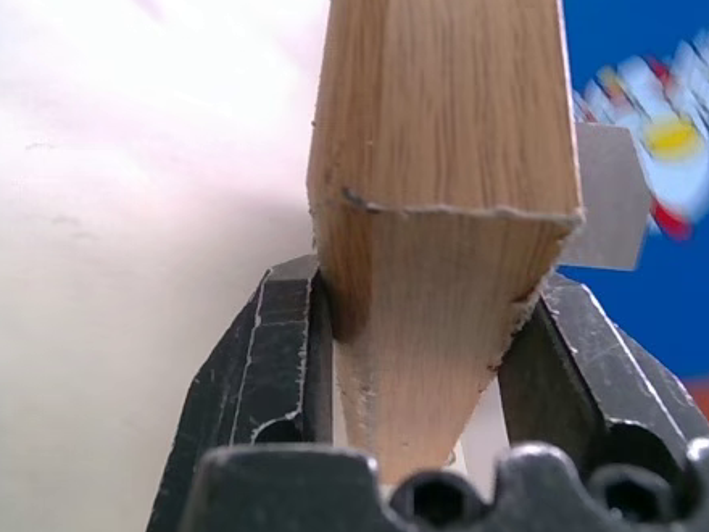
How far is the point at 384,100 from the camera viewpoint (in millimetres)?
69

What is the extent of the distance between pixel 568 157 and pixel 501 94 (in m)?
0.010

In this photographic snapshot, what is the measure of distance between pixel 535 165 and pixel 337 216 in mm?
22

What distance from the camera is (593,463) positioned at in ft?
0.208

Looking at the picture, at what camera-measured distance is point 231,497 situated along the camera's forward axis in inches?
2.01

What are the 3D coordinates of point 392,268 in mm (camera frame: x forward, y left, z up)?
(72, -4, 0)

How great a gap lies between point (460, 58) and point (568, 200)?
2.0 centimetres

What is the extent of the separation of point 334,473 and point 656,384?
37 millimetres

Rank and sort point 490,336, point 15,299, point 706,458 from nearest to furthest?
1. point 706,458
2. point 490,336
3. point 15,299

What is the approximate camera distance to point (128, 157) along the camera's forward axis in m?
0.201

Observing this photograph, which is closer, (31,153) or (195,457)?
(195,457)

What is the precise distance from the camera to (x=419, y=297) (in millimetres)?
76

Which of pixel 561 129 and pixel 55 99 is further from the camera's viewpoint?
pixel 55 99

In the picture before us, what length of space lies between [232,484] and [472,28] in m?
0.055

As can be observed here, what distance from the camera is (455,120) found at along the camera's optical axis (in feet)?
0.224

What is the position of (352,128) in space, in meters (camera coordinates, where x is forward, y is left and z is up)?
(0.069, 0.000, 0.015)

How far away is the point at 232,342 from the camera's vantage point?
76 mm

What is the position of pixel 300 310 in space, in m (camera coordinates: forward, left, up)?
(0.080, 0.007, -0.006)

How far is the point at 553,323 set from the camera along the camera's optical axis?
0.254 feet

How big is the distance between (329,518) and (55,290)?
146mm

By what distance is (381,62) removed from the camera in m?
0.071

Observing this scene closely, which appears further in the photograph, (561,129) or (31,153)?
(31,153)

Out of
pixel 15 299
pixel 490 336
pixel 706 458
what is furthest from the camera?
pixel 15 299
